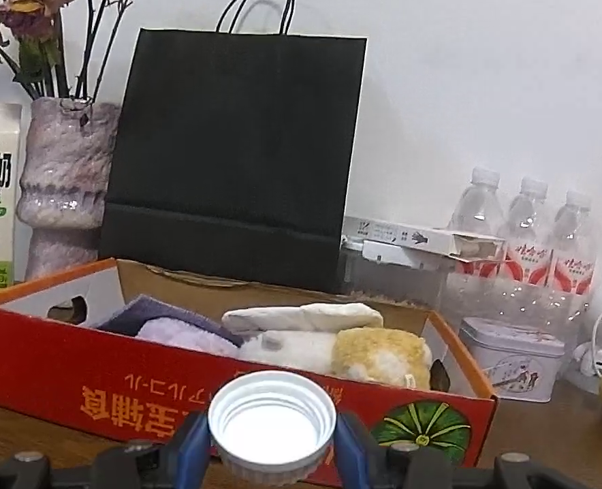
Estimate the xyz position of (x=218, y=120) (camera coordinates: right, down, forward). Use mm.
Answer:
(-83, -127, 503)

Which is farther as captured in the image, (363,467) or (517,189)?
(517,189)

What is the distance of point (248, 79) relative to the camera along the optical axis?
0.498m

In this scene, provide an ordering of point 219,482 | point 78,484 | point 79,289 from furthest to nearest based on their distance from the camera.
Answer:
point 79,289 → point 219,482 → point 78,484

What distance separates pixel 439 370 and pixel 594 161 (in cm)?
38.6

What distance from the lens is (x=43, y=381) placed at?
0.909 feet

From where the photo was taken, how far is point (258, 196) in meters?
0.501

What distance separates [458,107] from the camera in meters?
0.582

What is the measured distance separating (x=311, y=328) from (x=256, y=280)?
0.166 metres

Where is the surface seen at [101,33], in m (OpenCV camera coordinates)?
(-0.268, -0.299, 0.620)

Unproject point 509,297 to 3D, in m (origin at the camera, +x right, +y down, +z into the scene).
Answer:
(0.238, 0.056, 0.542)

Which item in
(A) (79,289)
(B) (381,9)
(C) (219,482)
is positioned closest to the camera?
(C) (219,482)

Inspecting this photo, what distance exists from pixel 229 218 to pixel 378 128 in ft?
0.722

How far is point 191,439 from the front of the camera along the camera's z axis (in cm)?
11.2

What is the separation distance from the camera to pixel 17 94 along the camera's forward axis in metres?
0.643

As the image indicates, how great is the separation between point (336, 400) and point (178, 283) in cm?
28.0

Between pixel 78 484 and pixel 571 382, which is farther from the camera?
pixel 571 382

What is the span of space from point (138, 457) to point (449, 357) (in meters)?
0.317

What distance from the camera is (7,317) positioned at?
273 millimetres

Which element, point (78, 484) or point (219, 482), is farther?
point (219, 482)

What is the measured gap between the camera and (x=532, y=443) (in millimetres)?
363

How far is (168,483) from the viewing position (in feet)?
0.289
